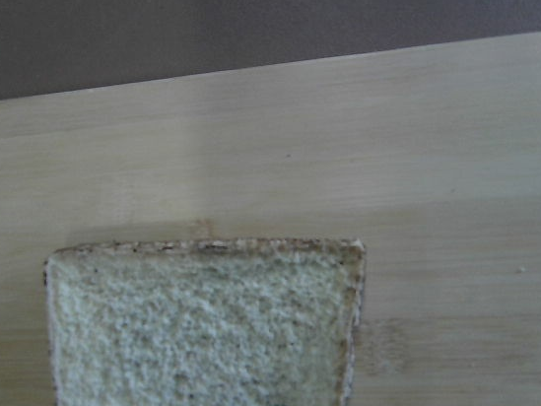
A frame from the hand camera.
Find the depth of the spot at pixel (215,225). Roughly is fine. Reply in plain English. The z-distance from the camera to the spot at pixel (215,225) is 168mm.
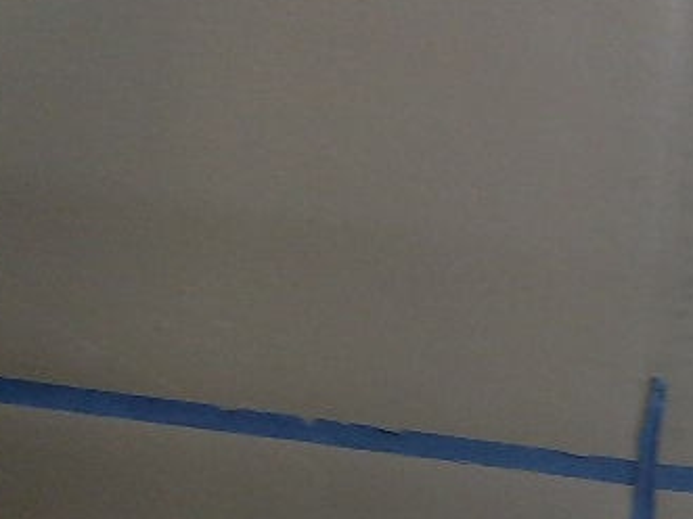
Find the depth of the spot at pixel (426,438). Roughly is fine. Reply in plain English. The z-distance from the camera to the spot at pixel (426,438) is 383mm.
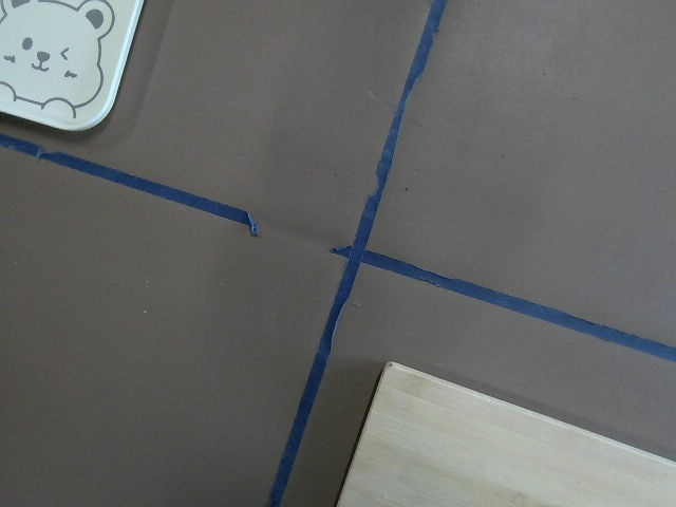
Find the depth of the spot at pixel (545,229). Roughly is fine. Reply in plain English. The z-distance from the camera to the spot at pixel (545,229) is 359mm.
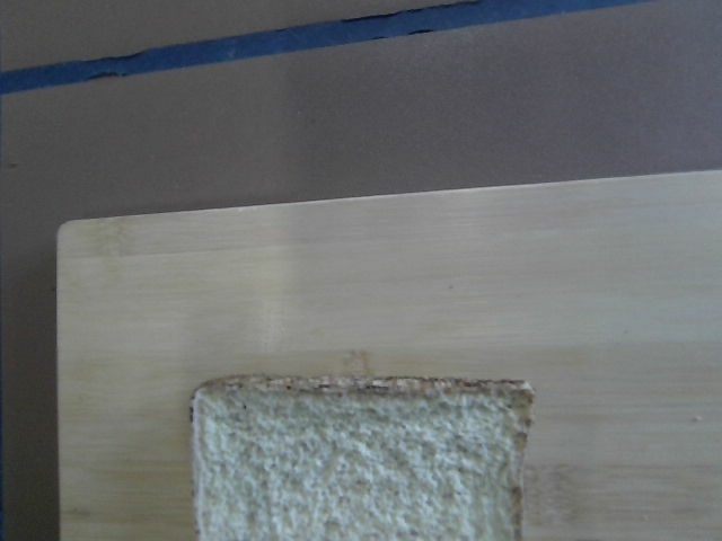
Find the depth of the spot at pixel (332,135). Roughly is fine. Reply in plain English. The z-distance from the camera to the spot at pixel (332,135) is 204mm.
